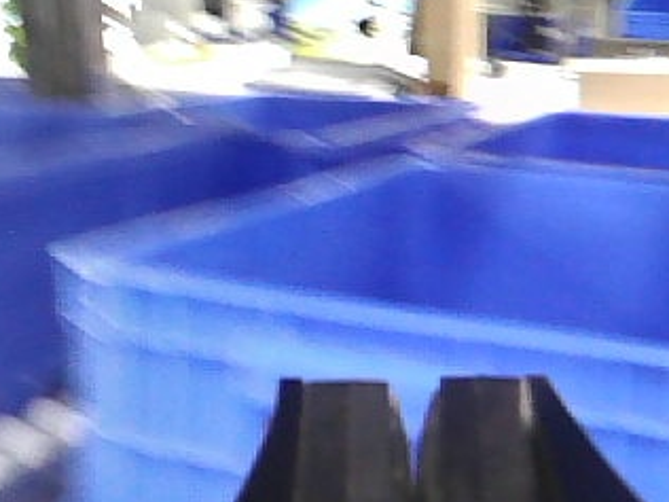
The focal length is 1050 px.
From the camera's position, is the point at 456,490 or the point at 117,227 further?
the point at 117,227

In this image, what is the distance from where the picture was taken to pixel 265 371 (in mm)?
412

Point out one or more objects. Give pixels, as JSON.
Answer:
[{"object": "blurred blue crate", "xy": [471, 303]}]

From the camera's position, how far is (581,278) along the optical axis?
78.3 cm

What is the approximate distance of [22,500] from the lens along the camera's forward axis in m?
0.582

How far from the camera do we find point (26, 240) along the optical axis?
2.220ft

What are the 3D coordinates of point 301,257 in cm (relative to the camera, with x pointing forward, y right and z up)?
(63.9, -2.0, -0.4)

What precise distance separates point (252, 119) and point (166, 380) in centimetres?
88.2

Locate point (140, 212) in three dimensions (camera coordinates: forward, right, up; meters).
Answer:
(0.778, -0.142, 0.028)

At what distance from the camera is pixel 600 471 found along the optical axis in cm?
10.1

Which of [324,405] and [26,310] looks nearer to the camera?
[324,405]

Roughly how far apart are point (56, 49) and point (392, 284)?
0.583 m

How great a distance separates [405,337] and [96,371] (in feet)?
0.466

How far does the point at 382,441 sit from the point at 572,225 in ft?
2.272

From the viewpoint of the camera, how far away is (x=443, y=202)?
78.6 cm

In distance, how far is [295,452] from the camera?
0.350 feet

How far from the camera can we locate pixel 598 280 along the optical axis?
774 mm
